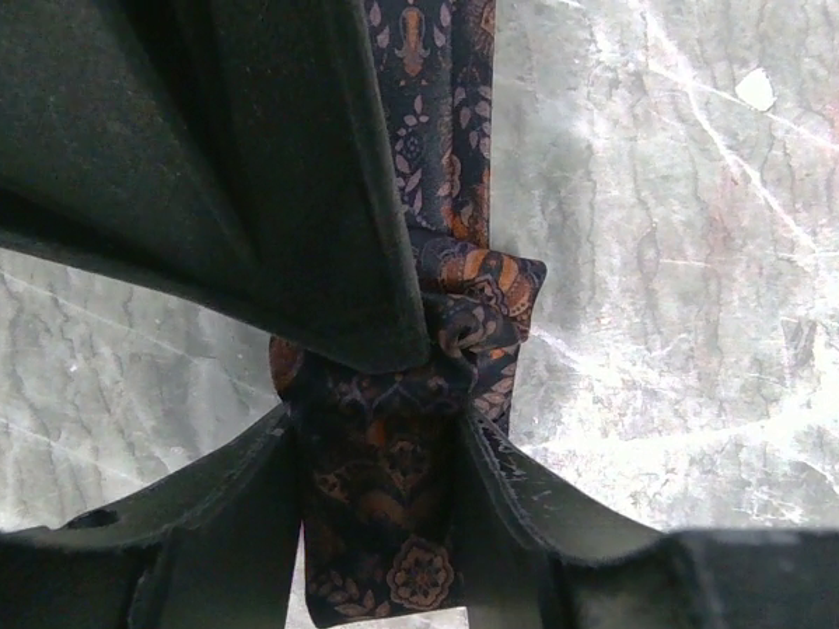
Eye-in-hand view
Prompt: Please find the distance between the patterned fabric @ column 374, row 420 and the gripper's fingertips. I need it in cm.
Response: 2.9cm.

